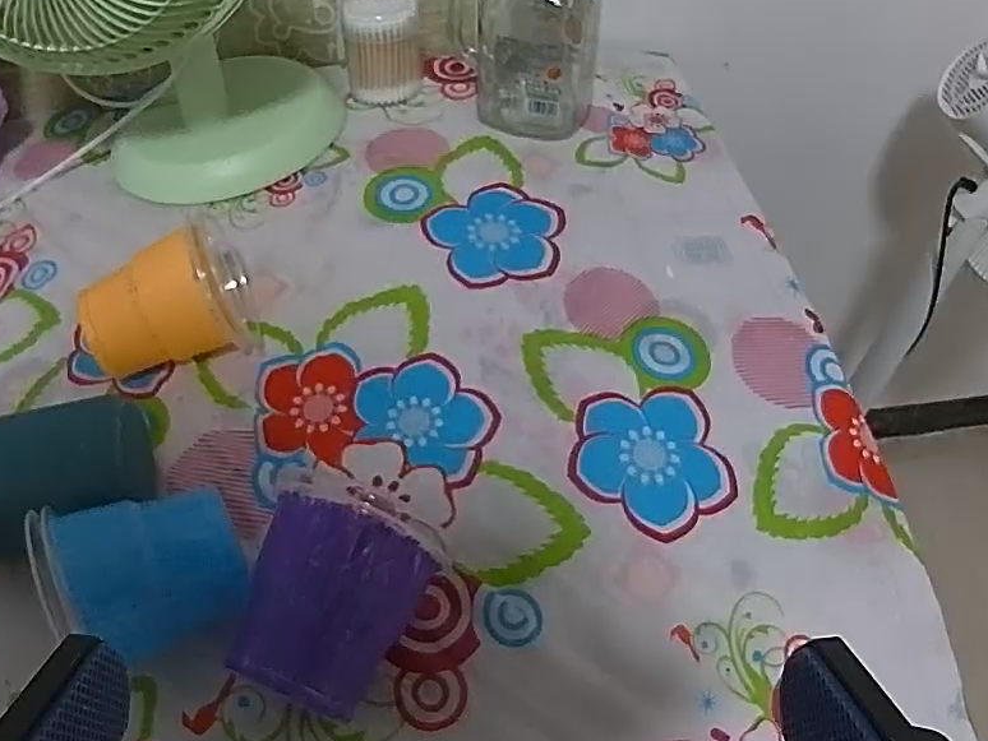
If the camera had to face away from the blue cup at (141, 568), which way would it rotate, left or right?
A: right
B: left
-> A
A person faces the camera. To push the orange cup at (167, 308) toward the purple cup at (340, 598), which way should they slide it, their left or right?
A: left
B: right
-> A
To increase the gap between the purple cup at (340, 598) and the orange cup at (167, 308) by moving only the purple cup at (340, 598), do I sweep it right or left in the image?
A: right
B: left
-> A
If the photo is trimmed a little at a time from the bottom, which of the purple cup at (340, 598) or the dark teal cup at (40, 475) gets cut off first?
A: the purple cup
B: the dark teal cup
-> A
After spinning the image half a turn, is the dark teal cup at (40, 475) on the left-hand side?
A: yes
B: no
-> B
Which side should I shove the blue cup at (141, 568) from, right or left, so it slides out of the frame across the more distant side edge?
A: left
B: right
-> A
